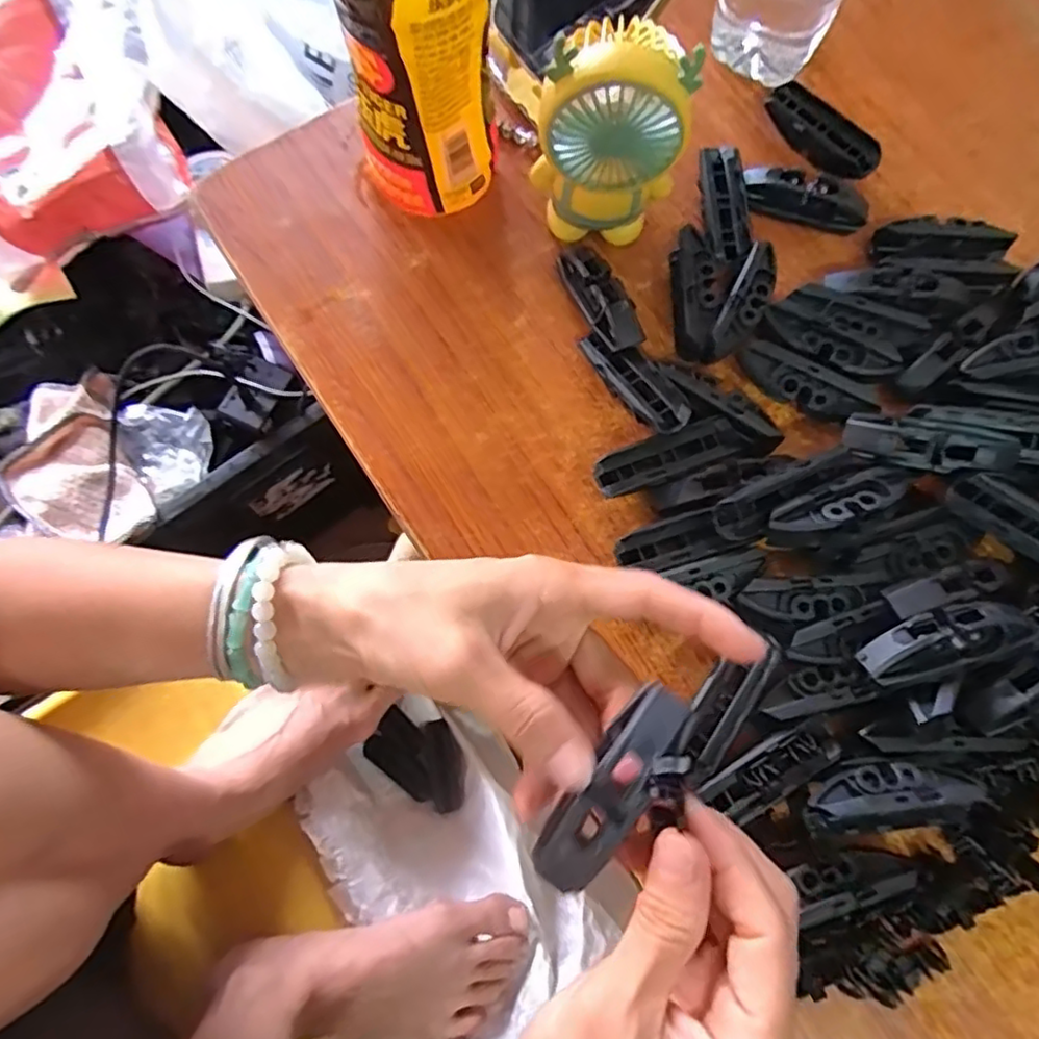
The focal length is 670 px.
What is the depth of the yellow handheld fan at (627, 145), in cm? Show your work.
Edge pixels: (622, 18), (570, 243)
Physical size ≈ 11.2 cm
Size in pixels = √((622 − 570)² + (243 − 18)²) = 231 px
Depth = focal length × physical size ÷ size in pixels = 670 × 11.2 ÷ 231 = 32.5 cm
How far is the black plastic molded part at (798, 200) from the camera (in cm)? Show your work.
Edge pixels: (743, 182), (868, 214)
Physical size ≈ 7.2 cm
Size in pixels = √((868 − 743)² + (214 − 182)²) = 129 px
Depth = focal length × physical size ÷ size in pixels = 670 × 7.2 ÷ 129 = 37.4 cm
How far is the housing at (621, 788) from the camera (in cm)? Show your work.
Edge pixels: (688, 705), (557, 889)
Physical size ≈ 6.9 cm
Size in pixels = √((688 − 557)² + (889 − 705)²) = 226 px
Depth = focal length × physical size ÷ size in pixels = 670 × 6.9 ÷ 226 = 20.5 cm
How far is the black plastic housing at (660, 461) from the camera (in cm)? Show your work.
Edge pixels: (594, 480), (737, 431)
Physical size ≈ 7.4 cm
Size in pixels = √((737 − 594)² + (480 − 431)²) = 151 px
Depth = focal length × physical size ÷ size in pixels = 670 × 7.4 ÷ 151 = 32.8 cm
